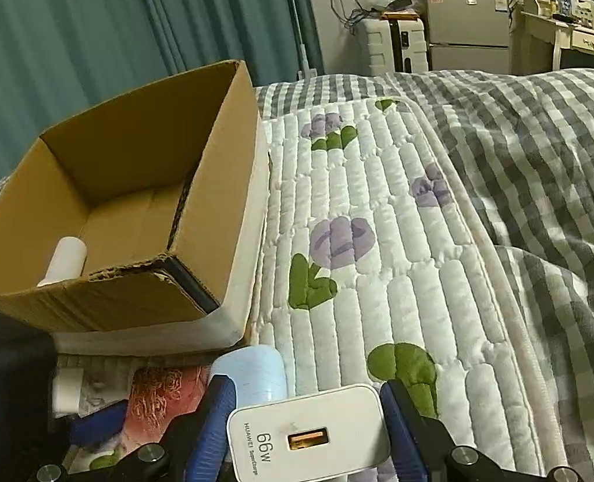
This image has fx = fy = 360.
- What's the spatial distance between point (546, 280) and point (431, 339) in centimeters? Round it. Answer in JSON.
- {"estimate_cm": 6}
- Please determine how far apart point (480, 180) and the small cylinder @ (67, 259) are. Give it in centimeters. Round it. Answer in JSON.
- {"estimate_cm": 34}
